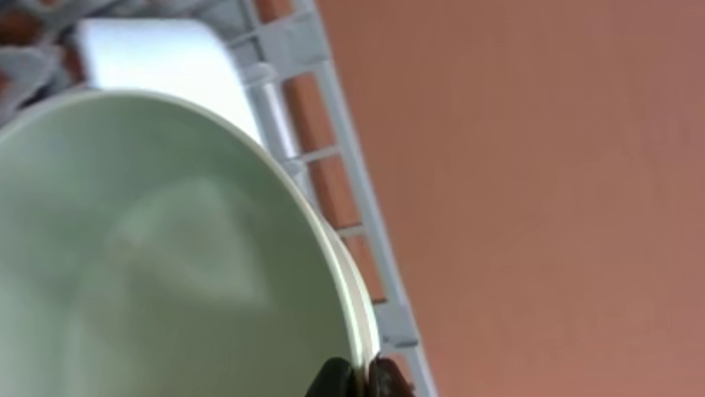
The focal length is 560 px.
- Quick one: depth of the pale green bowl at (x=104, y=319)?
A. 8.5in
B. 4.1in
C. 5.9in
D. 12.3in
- C.
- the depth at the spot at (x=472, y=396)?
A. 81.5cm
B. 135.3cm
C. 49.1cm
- C.
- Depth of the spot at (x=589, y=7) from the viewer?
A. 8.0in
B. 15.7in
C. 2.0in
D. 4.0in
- B.
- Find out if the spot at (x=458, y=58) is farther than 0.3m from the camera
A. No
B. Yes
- B.
